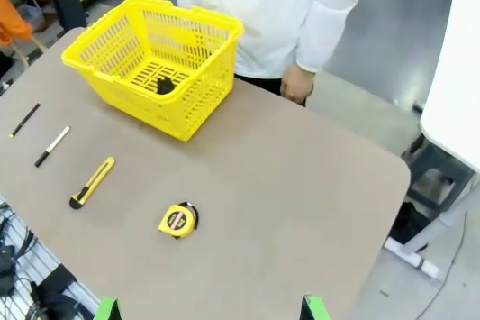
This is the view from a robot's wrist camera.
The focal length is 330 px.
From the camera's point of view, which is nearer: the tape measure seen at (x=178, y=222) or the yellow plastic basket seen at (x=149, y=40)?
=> The tape measure
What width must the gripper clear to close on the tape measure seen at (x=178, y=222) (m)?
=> 0.064 meters
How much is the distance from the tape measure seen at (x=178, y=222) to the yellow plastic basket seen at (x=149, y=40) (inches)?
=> 20.4 inches
